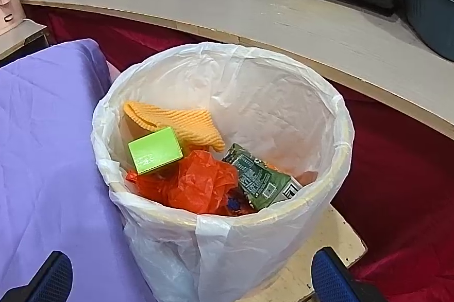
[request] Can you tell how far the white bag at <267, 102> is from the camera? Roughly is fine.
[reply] Its depth is about 40 centimeters.
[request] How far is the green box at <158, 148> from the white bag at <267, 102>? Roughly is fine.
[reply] ~20 centimeters
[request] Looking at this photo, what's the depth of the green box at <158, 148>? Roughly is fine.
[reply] It's about 25 centimeters away.
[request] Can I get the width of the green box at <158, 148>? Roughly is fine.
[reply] Approximately 4 centimeters.
